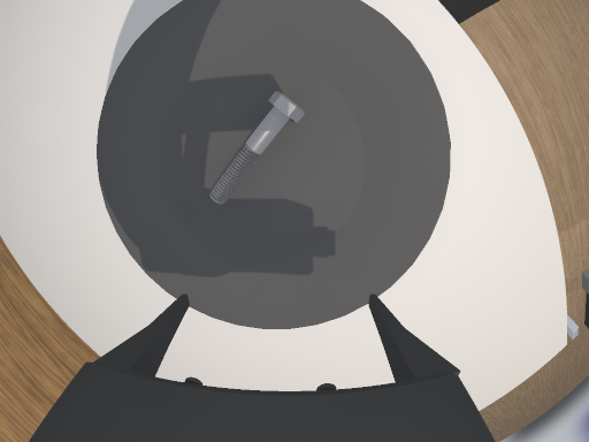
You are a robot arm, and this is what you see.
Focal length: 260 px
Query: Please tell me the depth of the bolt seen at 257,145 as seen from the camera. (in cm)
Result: 14.2 cm
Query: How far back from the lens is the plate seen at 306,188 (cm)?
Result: 16.5 cm
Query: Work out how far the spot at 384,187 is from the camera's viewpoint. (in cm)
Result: 15.6 cm
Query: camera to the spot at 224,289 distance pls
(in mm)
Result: 188 mm
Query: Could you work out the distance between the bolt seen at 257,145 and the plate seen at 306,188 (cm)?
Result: 4.3 cm
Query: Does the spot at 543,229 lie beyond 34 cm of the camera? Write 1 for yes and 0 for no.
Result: 0
